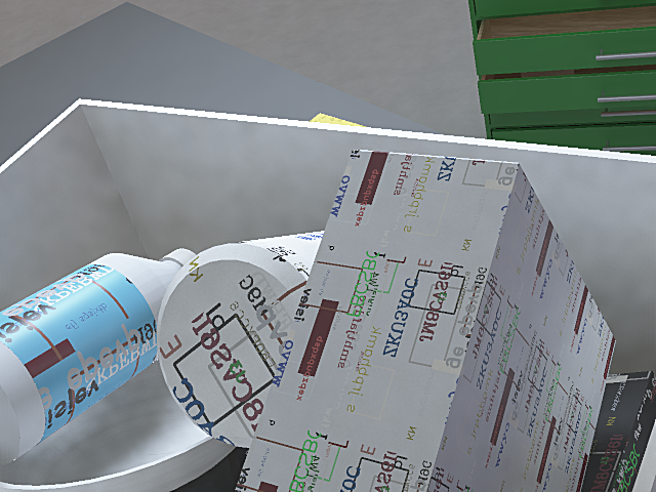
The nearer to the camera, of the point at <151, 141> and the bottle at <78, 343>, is the bottle at <78, 343>.
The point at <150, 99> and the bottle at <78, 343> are 0.543m apart.
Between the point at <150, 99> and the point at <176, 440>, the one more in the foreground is the point at <176, 440>.
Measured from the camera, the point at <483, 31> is 2.124m away.
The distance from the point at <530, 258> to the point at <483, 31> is 1.898m.
